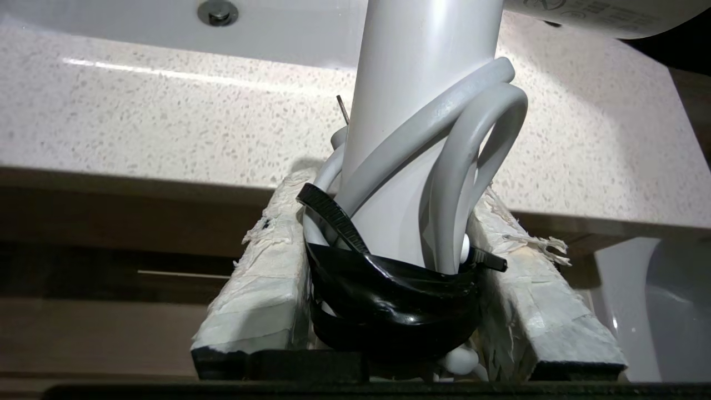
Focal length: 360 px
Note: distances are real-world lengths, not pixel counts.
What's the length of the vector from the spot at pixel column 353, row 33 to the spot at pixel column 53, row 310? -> 77.3 centimetres
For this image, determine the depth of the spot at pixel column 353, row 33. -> 53.1 centimetres
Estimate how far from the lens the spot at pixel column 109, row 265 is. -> 74.7 centimetres
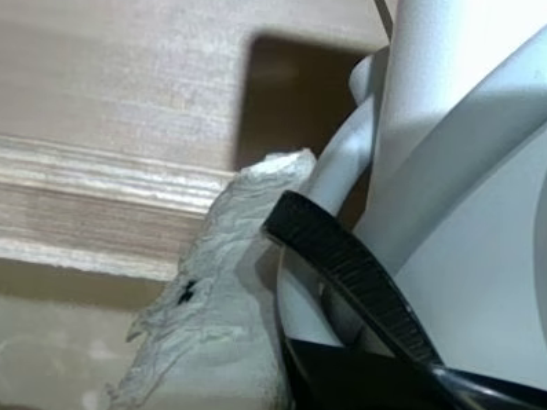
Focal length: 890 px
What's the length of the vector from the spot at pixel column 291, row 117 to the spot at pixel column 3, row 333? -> 37.5 centimetres
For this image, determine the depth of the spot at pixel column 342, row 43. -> 46.8 centimetres
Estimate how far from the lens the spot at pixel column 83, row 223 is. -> 29.0 centimetres
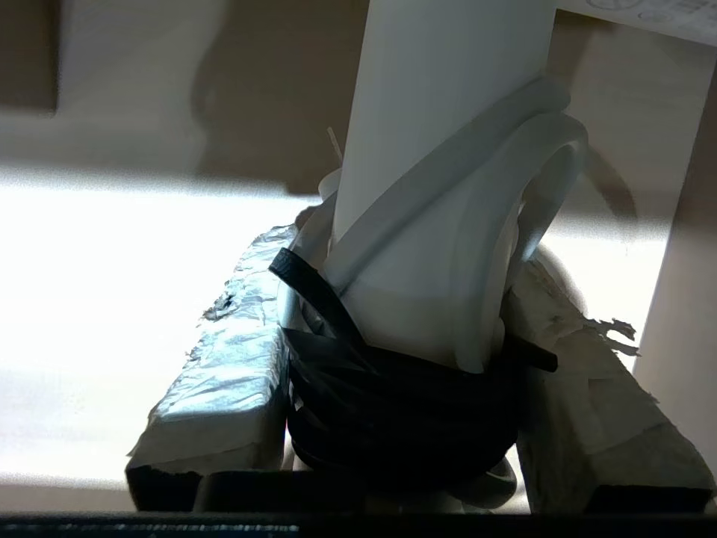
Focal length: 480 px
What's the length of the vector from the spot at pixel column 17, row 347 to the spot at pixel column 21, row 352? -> 0.2 centimetres
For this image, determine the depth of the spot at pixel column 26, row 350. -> 18.9 centimetres
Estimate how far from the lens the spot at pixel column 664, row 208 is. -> 19.9 centimetres
